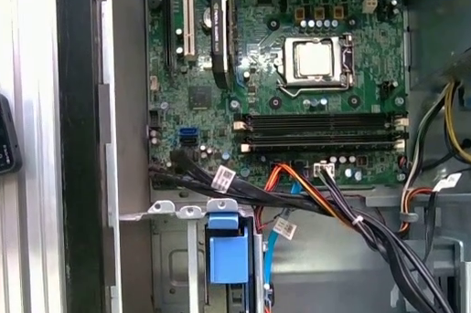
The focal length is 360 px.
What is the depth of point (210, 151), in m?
0.331
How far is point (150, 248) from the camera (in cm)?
35.2
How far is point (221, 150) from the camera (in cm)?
34.1
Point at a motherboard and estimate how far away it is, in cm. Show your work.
Location: (271, 75)
Endpoints: (149, 85), (405, 85)
Apparent span = 405 - 149 = 256 px
Physical span: about 24.3 cm
Distance = focal length * physical span / apparent span = 360 * 24.3 / 256 = 34.2 cm
